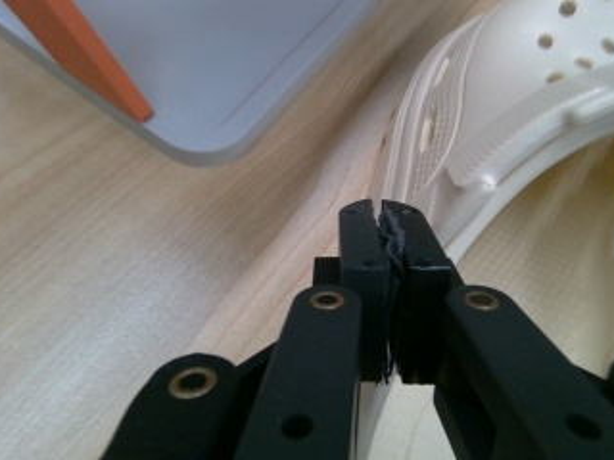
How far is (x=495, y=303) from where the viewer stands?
0.071 metres

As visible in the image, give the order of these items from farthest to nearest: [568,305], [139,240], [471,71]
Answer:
1. [568,305]
2. [139,240]
3. [471,71]

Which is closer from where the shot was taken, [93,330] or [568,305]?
[93,330]

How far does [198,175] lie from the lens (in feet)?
0.550

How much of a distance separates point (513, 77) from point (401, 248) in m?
0.081

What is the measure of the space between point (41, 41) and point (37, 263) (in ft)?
0.254

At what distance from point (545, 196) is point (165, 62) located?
179 mm

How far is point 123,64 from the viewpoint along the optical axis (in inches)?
6.61

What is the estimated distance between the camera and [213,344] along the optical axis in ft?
0.488

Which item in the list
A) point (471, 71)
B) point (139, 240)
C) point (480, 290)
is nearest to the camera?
point (480, 290)

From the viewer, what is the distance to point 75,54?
0.467 ft

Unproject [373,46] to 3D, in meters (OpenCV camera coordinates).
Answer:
(0.033, -0.091, 0.205)

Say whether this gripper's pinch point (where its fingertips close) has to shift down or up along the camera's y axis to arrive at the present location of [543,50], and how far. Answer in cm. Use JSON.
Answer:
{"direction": "up", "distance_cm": 6.2}

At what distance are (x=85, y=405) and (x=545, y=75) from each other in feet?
0.592

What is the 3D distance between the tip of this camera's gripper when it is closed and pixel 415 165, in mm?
31

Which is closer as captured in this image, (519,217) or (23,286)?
(23,286)

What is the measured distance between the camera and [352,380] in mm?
56

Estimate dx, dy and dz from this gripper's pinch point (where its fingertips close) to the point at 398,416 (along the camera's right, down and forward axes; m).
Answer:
(0.016, 0.067, 0.040)

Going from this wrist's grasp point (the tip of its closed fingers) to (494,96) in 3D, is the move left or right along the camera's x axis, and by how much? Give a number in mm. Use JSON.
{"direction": "right", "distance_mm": 41}

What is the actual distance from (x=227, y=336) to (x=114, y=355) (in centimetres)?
3.7

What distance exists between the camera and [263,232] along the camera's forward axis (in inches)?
6.49

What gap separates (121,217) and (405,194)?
0.103m

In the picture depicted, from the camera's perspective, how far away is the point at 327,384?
5.6 centimetres

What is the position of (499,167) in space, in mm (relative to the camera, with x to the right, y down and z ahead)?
(45, -15, 94)

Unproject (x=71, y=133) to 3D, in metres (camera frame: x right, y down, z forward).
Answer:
(-0.089, -0.037, 0.165)

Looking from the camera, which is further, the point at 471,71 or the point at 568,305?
the point at 568,305

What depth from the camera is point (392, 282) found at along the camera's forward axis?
8.5cm
